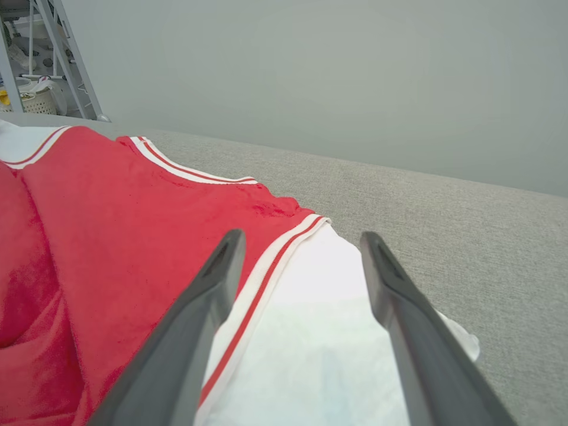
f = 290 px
Operator: Length of the straight line joining the spot at column 261, row 202 and the spot at column 522, row 276? (Unit: centimeters) No need to be exact.
Robot: 19 centimeters
Operator: If I'm looking through this camera, how far away is the spot at column 257, row 293? (Unit: centimeters) No need to be exact.
Robot: 17 centimeters
Operator: what depth is the spot at column 471, row 70 at
(Unit: centimeters) No need to be exact.
Robot: 37 centimeters
Operator: Estimate the camera's range to the spot at column 522, row 276. (Unit: centimeters) No need to be exact.
Robot: 19 centimeters
Operator: Estimate how far from the lens the spot at column 321, row 207 is. (Unit: centimeters) No need to be exact.
Robot: 24 centimeters
Operator: distance from the spot at column 387, row 210 to the spot at column 520, row 291? (Unit: centimeters) No need to be exact.
Robot: 10 centimeters
Operator: Estimate the camera's range to the spot at column 520, row 291. (Unit: centimeters) No need to be exact.
Robot: 18 centimeters
